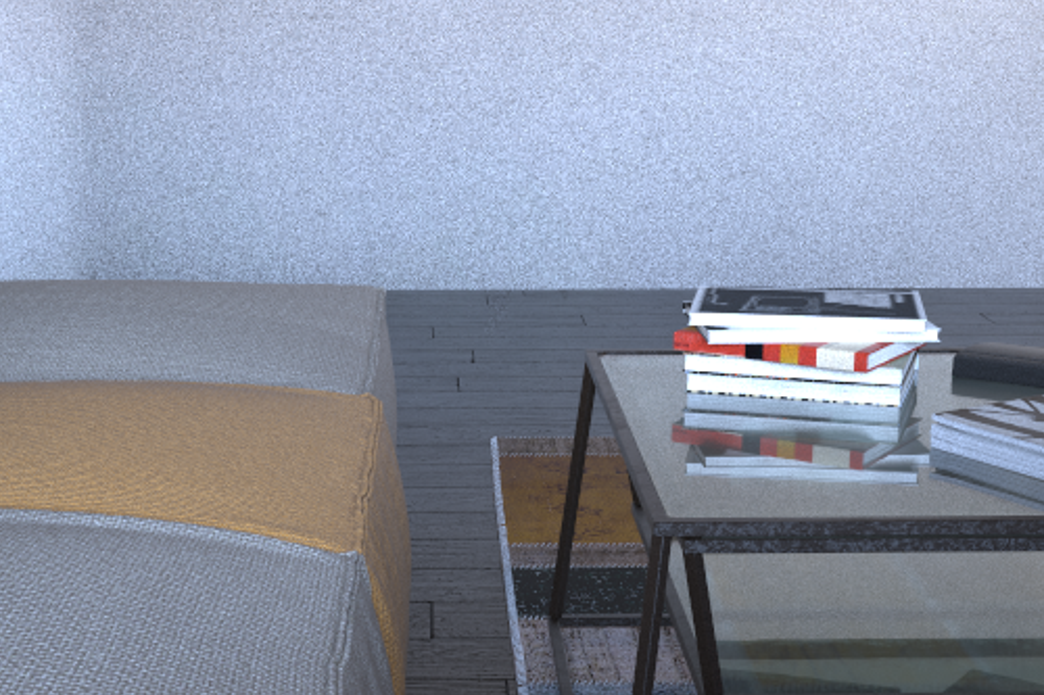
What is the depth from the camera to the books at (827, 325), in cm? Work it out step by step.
Opposite edges: (688, 323), (929, 321)
True size across the line of sight ≈ 28.5 cm
Size in the image = √((929 − 688)² + (323 − 321)²) = 241 px
Focal length ≈ 1850 px
Distance = focal length × true size ÷ size in the image = 1850 × 28.5 ÷ 241 = 218.8 cm
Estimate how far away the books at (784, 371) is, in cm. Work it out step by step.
Opposite edges: (684, 369), (909, 368)
True size across the line of sight ≈ 26.9 cm
Size in the image = √((909 − 684)² + (369 − 368)²) = 225 px
Distance = focal length × true size ÷ size in the image = 1850 × 26.9 ÷ 225 = 221.2 cm
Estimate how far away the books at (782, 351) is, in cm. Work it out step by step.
Opposite edges: (674, 332), (916, 347)
True size across the line of sight ≈ 28.6 cm
Size in the image = √((916 − 674)² + (347 − 332)²) = 242 px
Distance = focal length × true size ÷ size in the image = 1850 × 28.6 ÷ 242 = 218.6 cm
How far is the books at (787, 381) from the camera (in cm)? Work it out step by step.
Opposite edges: (686, 381), (911, 381)
True size across the line of sight ≈ 26.9 cm
Size in the image = 911 − 686 = 225 px
Distance = focal length × true size ÷ size in the image = 1850 × 26.9 ÷ 225 = 221.2 cm
